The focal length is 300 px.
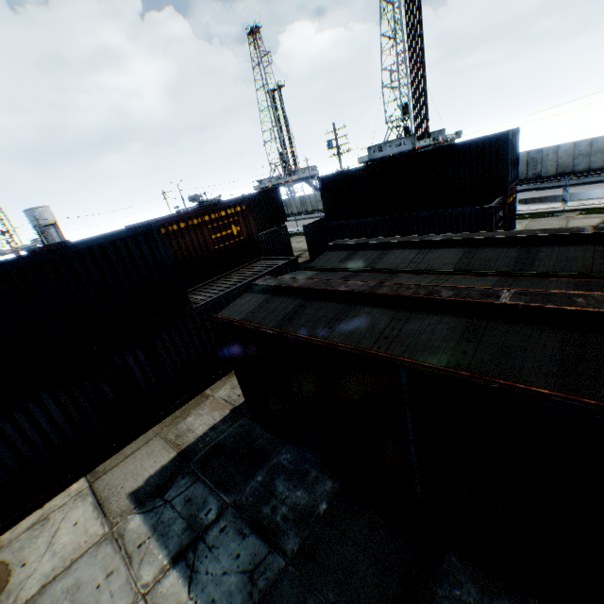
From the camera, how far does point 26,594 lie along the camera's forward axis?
19.7 ft

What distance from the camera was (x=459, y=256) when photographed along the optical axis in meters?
7.32

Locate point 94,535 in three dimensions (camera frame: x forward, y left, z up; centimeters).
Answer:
(683, 468, -528)

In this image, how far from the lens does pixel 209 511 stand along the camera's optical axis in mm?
6703

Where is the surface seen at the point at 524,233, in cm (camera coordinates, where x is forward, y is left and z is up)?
(696, -513, 158)

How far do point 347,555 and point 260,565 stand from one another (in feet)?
5.32

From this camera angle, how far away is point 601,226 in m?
6.23

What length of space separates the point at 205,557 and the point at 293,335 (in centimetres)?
464

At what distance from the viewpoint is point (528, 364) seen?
3609 mm

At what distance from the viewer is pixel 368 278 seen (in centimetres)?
739

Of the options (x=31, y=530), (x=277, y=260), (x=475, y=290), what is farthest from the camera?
(x=277, y=260)

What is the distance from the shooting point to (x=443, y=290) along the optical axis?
5270mm

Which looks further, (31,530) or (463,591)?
(31,530)

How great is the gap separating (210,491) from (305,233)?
18253 millimetres

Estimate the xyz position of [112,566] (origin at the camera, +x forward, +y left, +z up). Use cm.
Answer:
(611, 383, -536)

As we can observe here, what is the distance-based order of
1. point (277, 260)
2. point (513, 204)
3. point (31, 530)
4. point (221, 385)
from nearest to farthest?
point (31, 530)
point (221, 385)
point (277, 260)
point (513, 204)

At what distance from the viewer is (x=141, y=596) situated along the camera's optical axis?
5.51m

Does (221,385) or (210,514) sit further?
(221,385)

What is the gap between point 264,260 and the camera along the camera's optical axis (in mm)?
15086

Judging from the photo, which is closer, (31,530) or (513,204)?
(31,530)

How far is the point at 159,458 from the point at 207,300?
5.08 meters

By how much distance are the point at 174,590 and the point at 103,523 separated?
2813 millimetres

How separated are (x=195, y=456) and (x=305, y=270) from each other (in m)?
6.31
